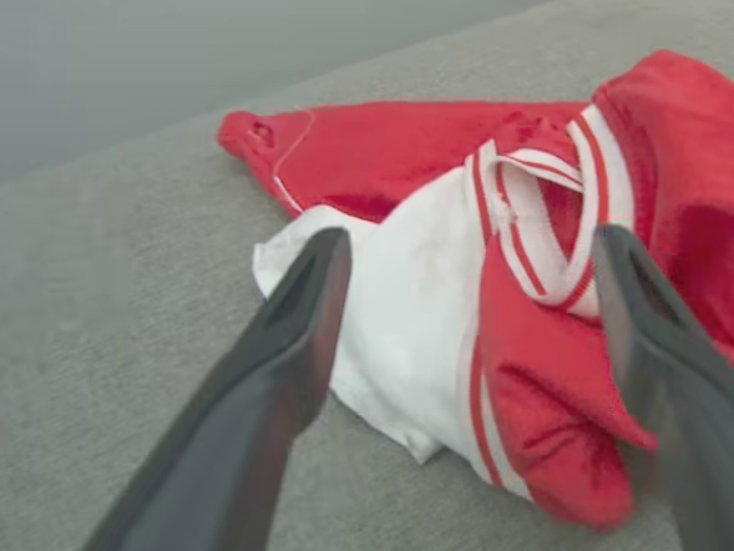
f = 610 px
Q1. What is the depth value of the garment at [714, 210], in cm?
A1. 13.7

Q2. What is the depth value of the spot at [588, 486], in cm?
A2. 14.5

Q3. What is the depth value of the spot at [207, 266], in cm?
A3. 25.1

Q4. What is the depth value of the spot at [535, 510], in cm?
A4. 17.5

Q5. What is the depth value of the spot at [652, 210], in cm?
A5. 15.9

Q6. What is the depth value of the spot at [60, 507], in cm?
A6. 19.9

